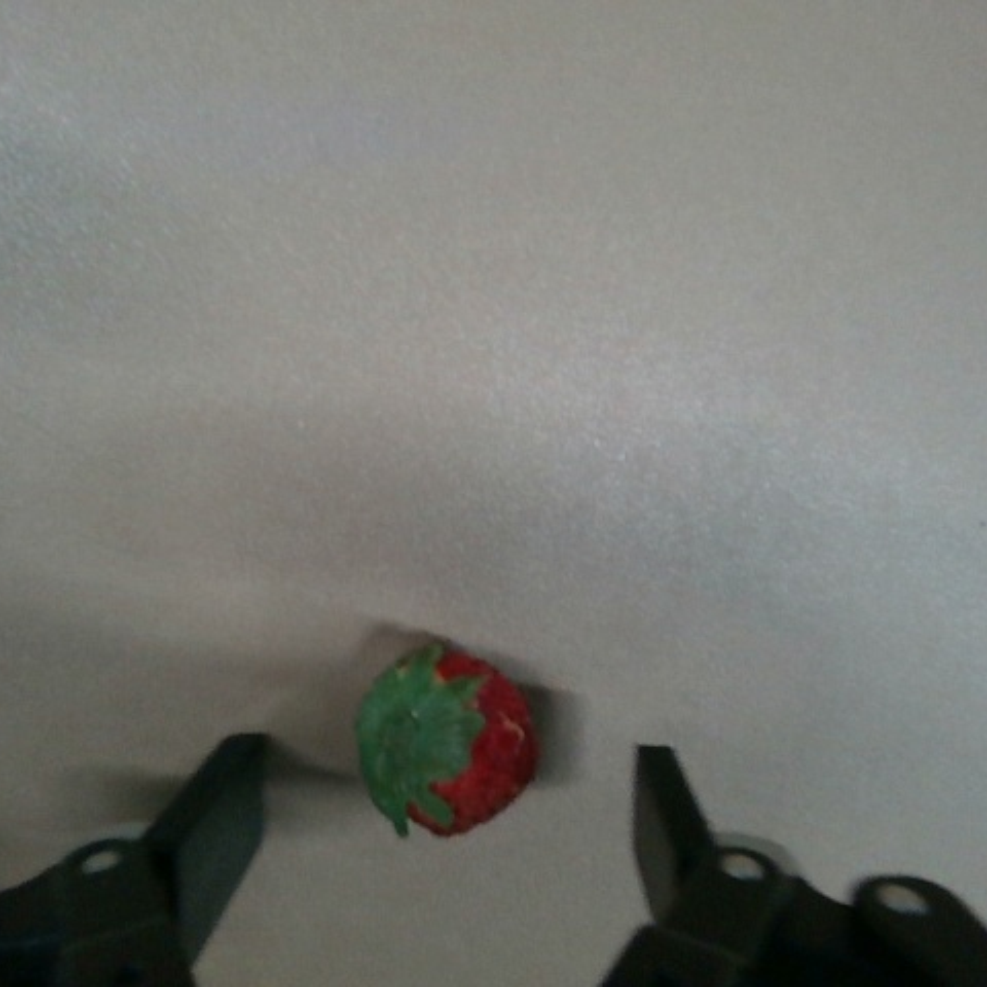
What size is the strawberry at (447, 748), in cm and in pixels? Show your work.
Physical size ~ 3.3 cm
Endpoints: (403, 659), (484, 821)
Apparent size = sqrt((484 - 403)**2 + (821 - 659)**2) = 181 px
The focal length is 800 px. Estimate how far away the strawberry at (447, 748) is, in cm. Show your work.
Depth = focal length * physical size / apparent size = 800 * 3.3 / 181 = 14.6 cm
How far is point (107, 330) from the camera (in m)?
0.13
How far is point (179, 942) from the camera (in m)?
0.09
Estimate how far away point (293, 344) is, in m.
0.13
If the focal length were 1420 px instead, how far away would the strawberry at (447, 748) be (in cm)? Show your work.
Depth = focal length * physical size / apparent size = 1420 * 3.3 / 181 = 25.9 cm
